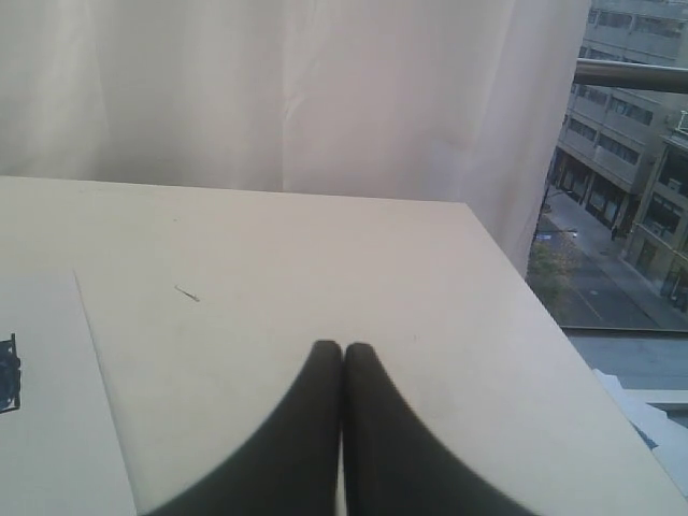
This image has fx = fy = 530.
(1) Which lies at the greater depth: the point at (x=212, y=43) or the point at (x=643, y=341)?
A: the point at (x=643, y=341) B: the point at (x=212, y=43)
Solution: A
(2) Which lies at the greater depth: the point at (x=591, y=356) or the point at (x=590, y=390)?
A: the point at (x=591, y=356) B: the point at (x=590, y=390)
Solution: A
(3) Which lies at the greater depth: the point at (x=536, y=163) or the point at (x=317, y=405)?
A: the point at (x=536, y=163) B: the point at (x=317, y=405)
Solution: A
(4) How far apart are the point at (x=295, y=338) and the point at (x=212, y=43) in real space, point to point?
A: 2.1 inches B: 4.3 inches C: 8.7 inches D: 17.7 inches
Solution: D
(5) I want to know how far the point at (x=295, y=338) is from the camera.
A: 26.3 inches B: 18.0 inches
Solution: B
